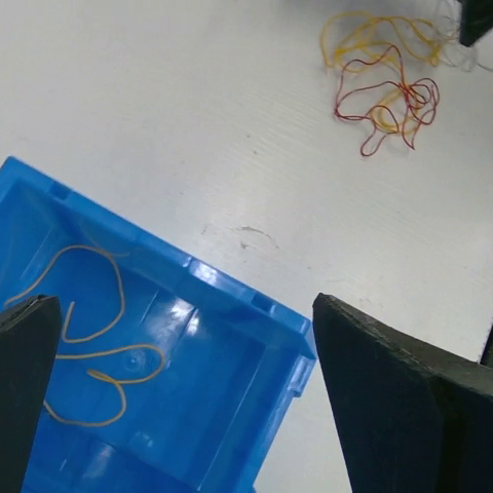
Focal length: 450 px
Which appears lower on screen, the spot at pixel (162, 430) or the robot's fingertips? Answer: the spot at pixel (162, 430)
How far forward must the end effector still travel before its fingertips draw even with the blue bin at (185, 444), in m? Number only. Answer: 0.024
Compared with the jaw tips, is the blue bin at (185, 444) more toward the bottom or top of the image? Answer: bottom
